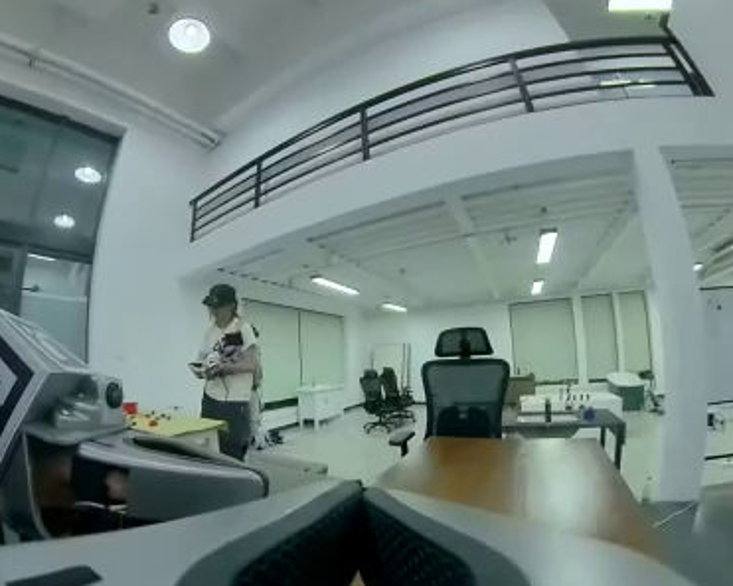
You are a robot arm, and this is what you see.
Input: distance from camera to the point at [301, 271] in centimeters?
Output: 488 cm
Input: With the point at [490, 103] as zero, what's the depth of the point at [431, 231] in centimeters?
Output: 127 cm
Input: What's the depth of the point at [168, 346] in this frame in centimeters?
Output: 389 cm
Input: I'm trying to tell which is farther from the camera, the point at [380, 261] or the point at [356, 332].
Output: The point at [356, 332]
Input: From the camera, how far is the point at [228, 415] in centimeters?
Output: 176 cm
